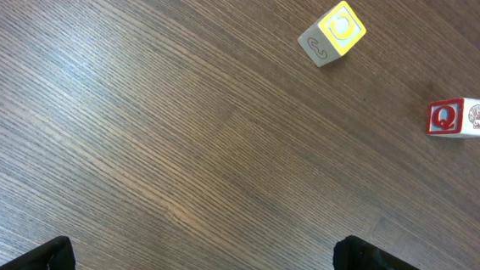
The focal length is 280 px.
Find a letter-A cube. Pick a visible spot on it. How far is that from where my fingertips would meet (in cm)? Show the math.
Where the fingertips would meet: at (207, 251), depth ≈ 9.5 cm
Letter-A cube: at (333, 34), depth ≈ 19.8 cm
Ahead = object depth - fingertip depth = 19.8 - 9.5 = 10.3 cm
Right of the fingertips ≈ 9.1 cm
Down from the fingertips ≈ -12.0 cm
Distance = √(ahead² + right² + down²) = √(10.3² + 9.1² + (-12.0)²) = 18.2 cm
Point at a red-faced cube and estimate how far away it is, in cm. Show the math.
Position in the image: (454, 114)
Edges: (453, 99), (453, 136)
Size in pixels = 136 - 99 = 37 px
Physical size ≈ 3.1 cm
Depth = focal length × physical size / size in pixels = 280 × 3.1 / 37 = 23.5 cm
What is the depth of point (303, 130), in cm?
22.9
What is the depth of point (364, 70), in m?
0.238
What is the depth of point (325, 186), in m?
0.233
